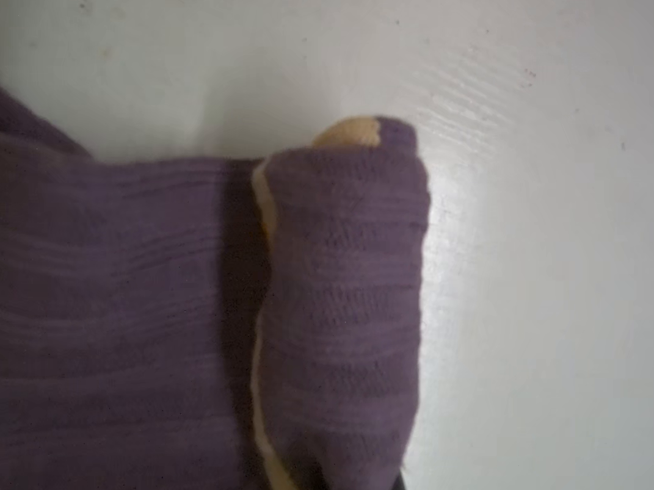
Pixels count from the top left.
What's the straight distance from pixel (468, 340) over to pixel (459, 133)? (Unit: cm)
They're about 5.9cm apart.
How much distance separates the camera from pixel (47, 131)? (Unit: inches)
Pixel (47, 131) sits about 3.5in away.
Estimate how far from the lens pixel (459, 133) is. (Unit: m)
Roughly 0.119m.
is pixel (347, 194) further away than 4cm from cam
Yes.
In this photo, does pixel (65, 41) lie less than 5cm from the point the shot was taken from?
No.
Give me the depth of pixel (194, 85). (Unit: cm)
Its depth is about 10.1cm.
